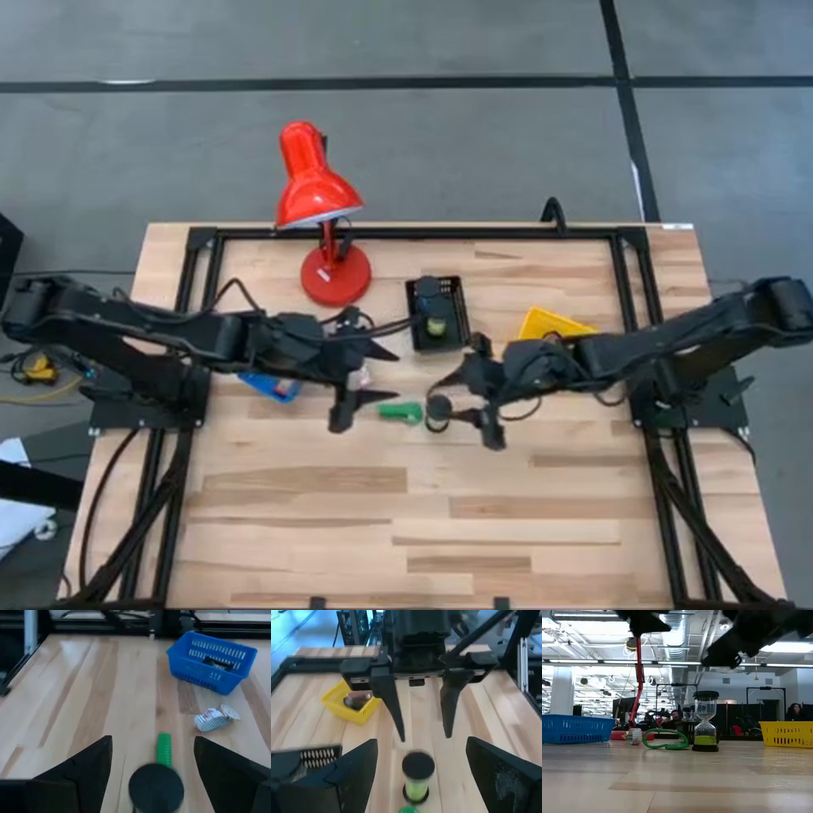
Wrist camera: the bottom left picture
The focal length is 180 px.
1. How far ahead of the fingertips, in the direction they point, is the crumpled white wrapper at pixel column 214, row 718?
About 17 cm.
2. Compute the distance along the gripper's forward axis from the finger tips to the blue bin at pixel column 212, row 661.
About 34 cm.
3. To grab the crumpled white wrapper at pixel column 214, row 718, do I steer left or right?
Right.
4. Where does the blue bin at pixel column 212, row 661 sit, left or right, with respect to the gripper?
Right.
